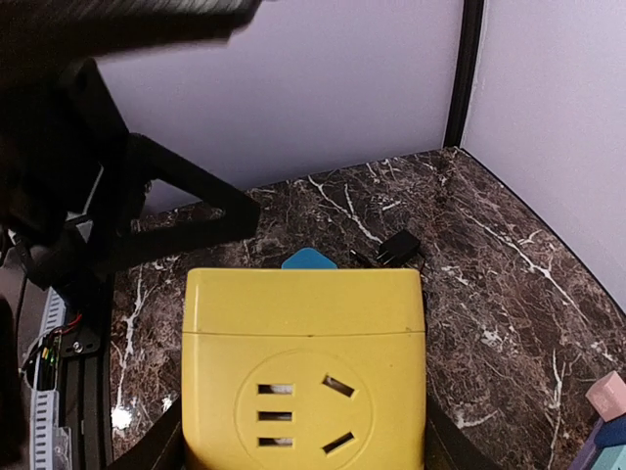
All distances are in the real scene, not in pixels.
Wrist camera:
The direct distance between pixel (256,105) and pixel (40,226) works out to 49 centimeters.
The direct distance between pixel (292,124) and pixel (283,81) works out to 9 centimeters.
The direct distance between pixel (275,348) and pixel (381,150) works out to 67 centimeters.
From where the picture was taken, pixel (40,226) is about 10 centimeters away.
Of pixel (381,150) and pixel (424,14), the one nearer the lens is pixel (424,14).
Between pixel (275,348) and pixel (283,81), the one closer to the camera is pixel (275,348).
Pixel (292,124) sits 58 centimeters from the camera.
